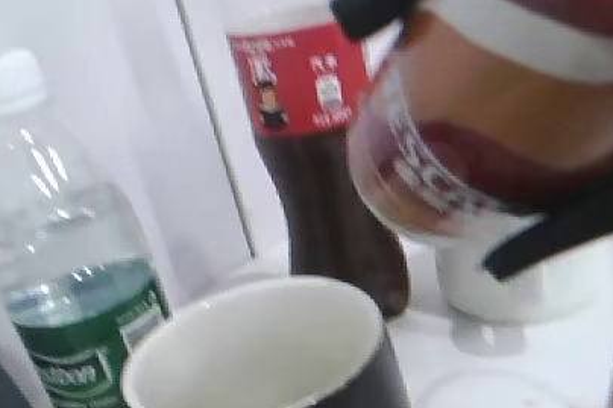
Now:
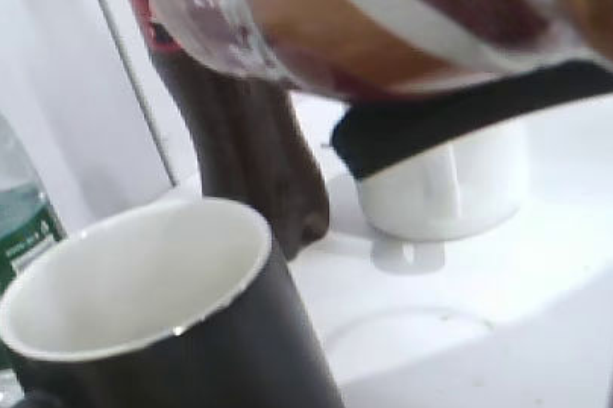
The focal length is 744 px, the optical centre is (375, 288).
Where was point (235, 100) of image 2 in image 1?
[331, 182]
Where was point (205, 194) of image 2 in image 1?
[294, 270]
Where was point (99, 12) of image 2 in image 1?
[200, 95]
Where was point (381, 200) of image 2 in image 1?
[464, 282]
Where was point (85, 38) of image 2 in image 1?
[186, 118]
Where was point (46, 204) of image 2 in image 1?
[154, 275]
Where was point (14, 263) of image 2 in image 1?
[123, 330]
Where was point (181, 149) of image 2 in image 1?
[263, 222]
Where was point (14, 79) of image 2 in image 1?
[121, 154]
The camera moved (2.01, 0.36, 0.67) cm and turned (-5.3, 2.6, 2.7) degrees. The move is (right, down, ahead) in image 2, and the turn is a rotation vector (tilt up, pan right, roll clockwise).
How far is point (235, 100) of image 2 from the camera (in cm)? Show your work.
Match in image 1: (331, 182)
Lens distortion: small
Corrected for the turn = (331, 182) rotated by (5.3, -2.6, -2.7) degrees = (289, 113)
Shift in x = 289 - 235 = 54 px
Pixels from centre = 289 - 375 = -86 px
Depth = (focal length * move right - pixels from centre * move ahead) / shift = (744 * 2.01 - (-86) * 0.67) / 54 = (1495.44 - (-57.62)) / 54 = 1553.06 / 54 = 28.8 cm
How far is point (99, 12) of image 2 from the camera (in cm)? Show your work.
Match in image 1: (200, 95)
Lens distortion: small
Corrected for the turn = (200, 95) rotated by (5.3, -2.6, -2.7) degrees = (147, 26)
Shift in x = 147 - 99 = 48 px
Pixels from centre = 147 - 375 = -228 px
Depth = (focal length * move right - pixels from centre * move ahead) / shift = (744 * 2.01 - (-228) * 0.67) / 48 = (1495.44 - (-152.76)) / 48 = 1648.2 / 48 = 34.3 cm
